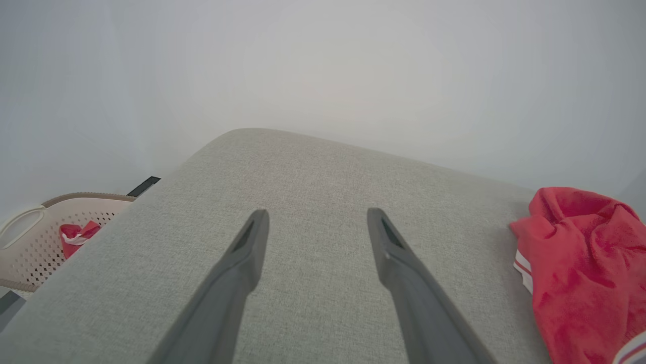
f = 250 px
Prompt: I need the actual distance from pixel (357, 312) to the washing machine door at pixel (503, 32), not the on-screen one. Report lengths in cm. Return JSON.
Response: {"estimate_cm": null}

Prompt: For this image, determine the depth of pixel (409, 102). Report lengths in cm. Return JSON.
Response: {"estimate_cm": 56.4}

